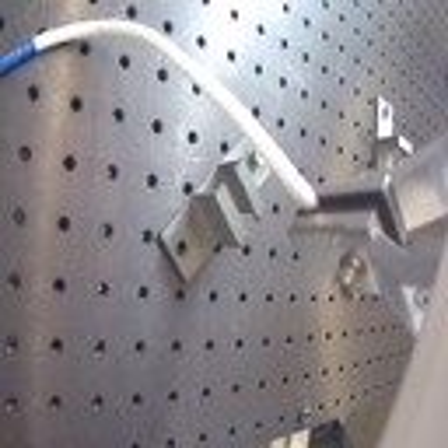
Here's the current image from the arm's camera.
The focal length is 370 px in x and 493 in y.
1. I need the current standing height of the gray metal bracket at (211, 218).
2.9 centimeters.
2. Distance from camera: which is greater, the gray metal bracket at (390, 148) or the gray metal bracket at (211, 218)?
The gray metal bracket at (390, 148).
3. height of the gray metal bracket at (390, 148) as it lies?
2.7 centimeters.
